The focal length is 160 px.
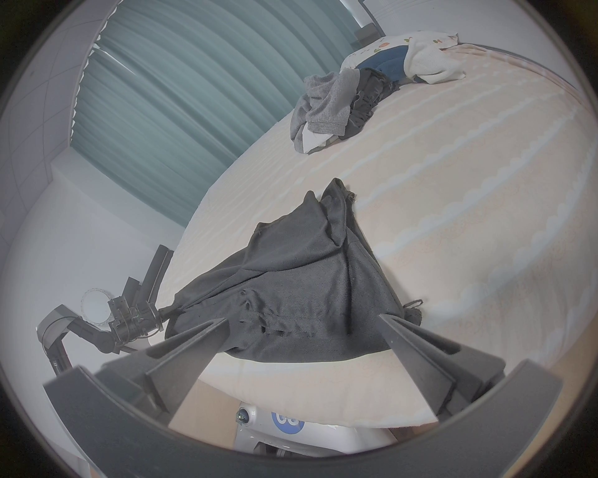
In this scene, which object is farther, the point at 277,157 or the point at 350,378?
the point at 277,157

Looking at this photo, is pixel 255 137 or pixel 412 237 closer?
pixel 412 237

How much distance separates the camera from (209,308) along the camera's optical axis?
27.5 centimetres

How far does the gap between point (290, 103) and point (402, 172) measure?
1504 mm

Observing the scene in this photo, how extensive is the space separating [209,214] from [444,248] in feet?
2.988

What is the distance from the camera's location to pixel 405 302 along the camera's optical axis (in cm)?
11.4

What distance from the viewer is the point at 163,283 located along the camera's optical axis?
2.698 feet

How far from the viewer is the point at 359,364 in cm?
11.1

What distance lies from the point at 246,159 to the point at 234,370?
103.9 cm

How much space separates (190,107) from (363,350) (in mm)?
1965

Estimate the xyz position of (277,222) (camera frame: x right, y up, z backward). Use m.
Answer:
(-0.036, 0.030, -0.275)

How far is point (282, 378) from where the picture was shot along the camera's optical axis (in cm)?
14.4

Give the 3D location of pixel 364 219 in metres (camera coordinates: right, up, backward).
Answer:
(0.078, 0.023, -0.182)

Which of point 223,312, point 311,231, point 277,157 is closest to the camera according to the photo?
point 311,231

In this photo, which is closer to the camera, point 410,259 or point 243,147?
point 410,259

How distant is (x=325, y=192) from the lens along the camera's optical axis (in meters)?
0.228

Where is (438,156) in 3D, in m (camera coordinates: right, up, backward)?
(0.176, 0.105, -0.149)

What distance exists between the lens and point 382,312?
106 millimetres

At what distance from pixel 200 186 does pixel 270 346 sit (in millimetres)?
2172

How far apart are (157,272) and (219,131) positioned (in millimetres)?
2014

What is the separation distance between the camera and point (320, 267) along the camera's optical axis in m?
0.175

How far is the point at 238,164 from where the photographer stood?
105.0 centimetres

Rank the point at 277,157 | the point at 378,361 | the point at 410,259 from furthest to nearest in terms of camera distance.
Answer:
1. the point at 277,157
2. the point at 410,259
3. the point at 378,361
